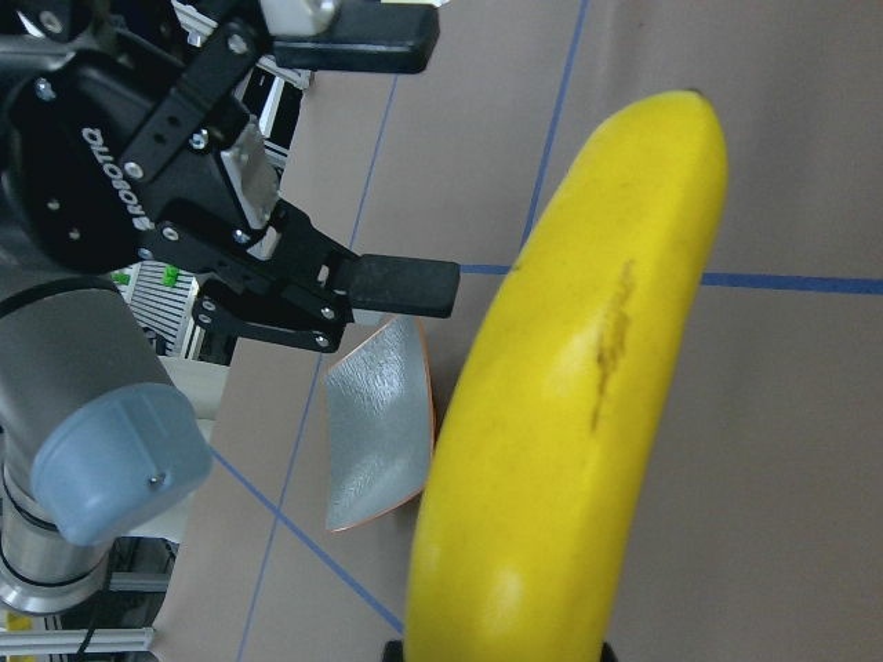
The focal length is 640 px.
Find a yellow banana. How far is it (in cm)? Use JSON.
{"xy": [553, 417], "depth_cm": 12.0}
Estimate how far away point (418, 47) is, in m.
0.169
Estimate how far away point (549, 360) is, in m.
0.123
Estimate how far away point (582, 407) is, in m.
0.120
